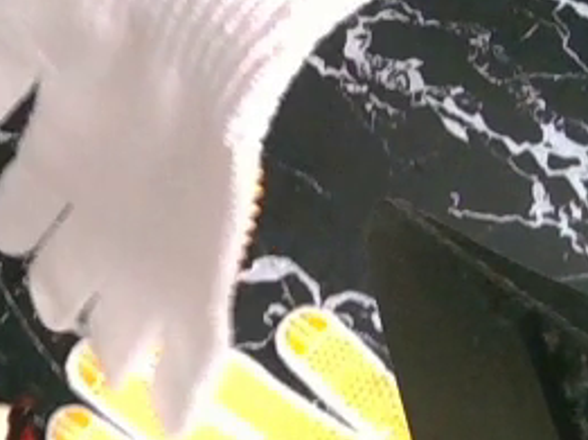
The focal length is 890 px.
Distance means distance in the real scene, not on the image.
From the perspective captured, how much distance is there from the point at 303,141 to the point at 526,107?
122 mm

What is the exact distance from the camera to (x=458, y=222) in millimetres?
460

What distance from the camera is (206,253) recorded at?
218 mm

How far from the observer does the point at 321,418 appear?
15.88 inches

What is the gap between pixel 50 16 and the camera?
0.212 m

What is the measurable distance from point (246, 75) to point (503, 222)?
29.4cm

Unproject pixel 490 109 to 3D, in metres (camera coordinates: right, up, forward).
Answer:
(0.101, 0.059, 0.490)

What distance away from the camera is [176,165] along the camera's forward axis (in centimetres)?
21.4

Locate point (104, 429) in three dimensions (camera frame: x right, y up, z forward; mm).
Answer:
(-81, -89, 380)

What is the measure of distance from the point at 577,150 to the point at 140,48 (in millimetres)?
336

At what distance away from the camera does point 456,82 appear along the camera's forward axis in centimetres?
49.2

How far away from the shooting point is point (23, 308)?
1.304ft

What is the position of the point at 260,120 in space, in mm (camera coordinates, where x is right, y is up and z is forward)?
(-8, 22, 199)

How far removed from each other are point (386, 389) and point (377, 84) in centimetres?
16.0

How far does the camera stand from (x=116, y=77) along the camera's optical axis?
0.214m

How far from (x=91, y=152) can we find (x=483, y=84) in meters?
0.310

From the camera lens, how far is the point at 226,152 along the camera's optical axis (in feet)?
0.662
